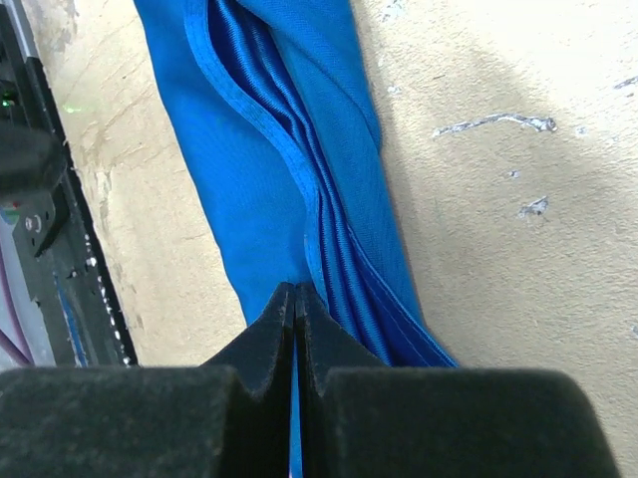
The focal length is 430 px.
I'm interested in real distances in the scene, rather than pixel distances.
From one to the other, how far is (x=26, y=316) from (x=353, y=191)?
36.4 centimetres

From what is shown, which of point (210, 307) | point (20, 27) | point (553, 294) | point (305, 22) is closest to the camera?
point (553, 294)

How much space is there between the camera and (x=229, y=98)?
13.8cm

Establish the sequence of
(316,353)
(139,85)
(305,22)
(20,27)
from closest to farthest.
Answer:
(316,353)
(305,22)
(139,85)
(20,27)

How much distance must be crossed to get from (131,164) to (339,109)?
0.153m

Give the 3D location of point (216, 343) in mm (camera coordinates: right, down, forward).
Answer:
(-48, 49, 201)

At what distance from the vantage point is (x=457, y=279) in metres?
0.124

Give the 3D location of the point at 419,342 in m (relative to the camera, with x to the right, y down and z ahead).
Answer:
(0.029, 0.030, 0.128)

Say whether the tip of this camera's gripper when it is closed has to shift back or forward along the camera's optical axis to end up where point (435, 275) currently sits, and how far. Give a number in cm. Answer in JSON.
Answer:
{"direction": "back", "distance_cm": 2.1}

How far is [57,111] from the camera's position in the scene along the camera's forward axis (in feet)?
0.974

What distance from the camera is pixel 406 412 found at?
0.032 meters

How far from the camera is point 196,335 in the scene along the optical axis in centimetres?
21.1

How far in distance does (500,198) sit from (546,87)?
28 mm

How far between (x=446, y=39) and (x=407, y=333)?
3.28 inches

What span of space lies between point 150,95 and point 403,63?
0.144m

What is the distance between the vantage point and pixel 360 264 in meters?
0.132

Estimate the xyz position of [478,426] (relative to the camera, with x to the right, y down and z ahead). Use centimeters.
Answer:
(1.2, 1.4, 3.1)

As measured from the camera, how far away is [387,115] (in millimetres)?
133

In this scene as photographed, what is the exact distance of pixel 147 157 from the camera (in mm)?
224

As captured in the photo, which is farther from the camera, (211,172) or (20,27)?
(20,27)

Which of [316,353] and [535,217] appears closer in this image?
[316,353]

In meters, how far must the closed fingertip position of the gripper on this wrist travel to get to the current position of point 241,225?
0.033

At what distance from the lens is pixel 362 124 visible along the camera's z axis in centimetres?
13.0

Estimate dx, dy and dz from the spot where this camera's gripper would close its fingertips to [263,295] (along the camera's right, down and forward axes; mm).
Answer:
(-13, 3, 13)

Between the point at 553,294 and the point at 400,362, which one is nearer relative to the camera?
the point at 553,294

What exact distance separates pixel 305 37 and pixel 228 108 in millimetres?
42

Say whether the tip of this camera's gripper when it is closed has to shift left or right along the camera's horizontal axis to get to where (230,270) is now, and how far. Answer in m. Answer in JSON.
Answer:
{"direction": "left", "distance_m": 0.027}
